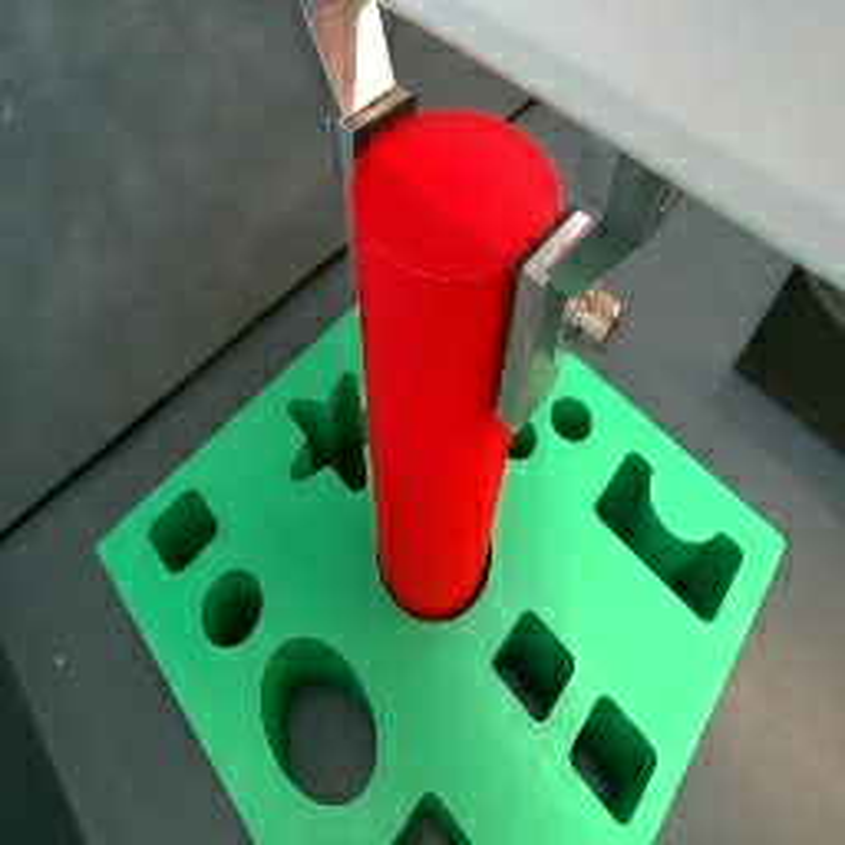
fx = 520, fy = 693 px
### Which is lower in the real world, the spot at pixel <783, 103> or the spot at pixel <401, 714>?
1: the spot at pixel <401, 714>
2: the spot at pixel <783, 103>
1

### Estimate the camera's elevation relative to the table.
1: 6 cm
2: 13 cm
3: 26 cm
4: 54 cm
3

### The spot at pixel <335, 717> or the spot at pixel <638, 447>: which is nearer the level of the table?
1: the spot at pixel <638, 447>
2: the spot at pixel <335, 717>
2

